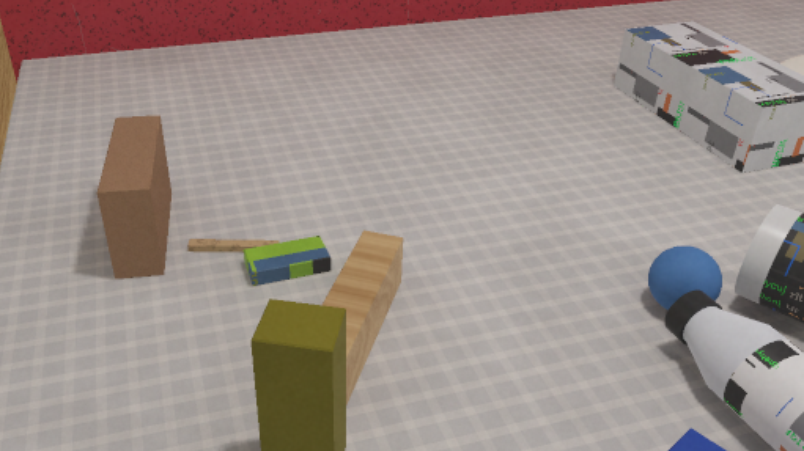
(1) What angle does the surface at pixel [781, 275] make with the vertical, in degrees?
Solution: 14
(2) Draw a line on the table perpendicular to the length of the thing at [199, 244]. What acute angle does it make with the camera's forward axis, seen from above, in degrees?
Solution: 2
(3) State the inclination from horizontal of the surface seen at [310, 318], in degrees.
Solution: 0
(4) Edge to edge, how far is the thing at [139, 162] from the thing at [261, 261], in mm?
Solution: 53
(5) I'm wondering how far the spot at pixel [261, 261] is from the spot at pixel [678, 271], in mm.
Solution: 260
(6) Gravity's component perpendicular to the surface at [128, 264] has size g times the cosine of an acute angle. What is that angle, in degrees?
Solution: 90
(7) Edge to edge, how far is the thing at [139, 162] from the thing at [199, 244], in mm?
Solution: 15
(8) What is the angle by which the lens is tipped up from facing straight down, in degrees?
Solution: 56
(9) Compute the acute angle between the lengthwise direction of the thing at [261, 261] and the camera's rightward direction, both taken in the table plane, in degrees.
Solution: 21
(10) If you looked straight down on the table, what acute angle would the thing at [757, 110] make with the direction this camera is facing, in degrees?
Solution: 22
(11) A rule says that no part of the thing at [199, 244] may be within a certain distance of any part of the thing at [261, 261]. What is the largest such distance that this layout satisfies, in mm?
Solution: 4
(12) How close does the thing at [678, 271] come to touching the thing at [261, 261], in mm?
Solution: 203
